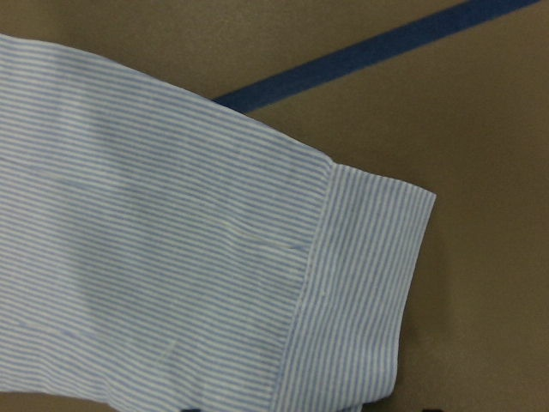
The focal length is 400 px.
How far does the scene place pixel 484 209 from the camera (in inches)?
6.25

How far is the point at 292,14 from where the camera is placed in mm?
158

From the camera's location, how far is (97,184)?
0.549 ft

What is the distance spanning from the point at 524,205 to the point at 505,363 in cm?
6.5

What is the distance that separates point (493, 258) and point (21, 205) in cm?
19.8

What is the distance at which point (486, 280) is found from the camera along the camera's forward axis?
16.1 centimetres

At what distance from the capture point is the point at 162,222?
168mm

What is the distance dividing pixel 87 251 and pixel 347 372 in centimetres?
11.9

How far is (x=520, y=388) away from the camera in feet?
0.53

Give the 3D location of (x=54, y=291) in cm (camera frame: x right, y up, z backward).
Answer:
(-9.6, -3.8, -17.2)

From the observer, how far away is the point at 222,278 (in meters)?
0.17

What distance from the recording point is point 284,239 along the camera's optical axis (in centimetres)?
16.0

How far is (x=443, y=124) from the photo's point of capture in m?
0.16

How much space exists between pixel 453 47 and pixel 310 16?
0.06m

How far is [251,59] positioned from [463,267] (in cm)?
12.0

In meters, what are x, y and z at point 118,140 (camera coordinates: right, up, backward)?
(-0.065, 0.027, -0.165)

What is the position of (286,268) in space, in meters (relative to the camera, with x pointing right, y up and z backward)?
(0.005, -0.025, -0.159)

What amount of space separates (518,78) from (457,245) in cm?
7.0
